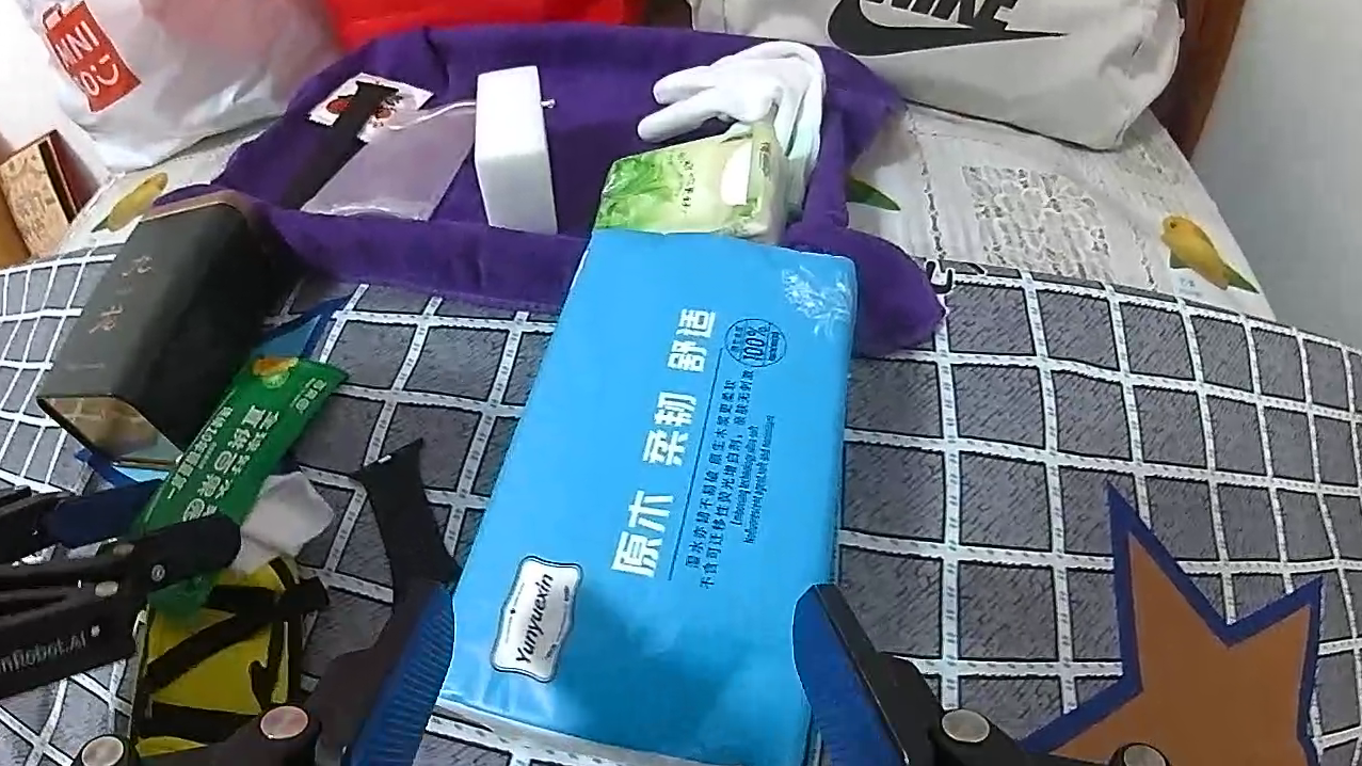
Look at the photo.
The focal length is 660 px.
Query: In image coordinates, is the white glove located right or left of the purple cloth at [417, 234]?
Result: Right.
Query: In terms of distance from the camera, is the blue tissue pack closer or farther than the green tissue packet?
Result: Closer.
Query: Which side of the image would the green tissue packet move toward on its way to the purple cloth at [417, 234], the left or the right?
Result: Left.
